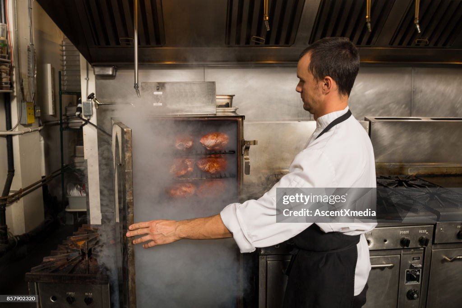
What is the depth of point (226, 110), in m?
2.410
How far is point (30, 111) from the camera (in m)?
3.891
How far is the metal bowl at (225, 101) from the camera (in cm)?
262.1
